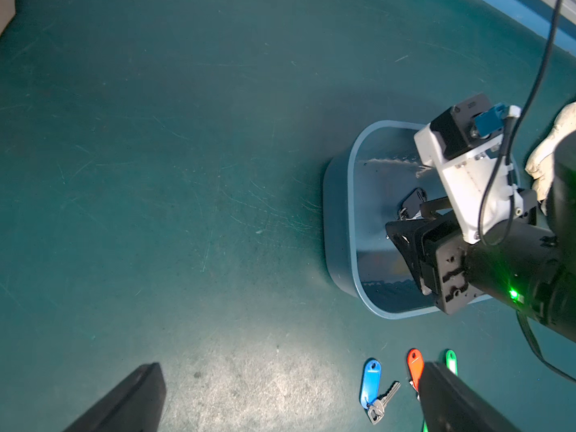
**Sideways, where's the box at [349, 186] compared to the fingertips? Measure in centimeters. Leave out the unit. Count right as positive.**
4.6

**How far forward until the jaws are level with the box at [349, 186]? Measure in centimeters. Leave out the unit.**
14.0

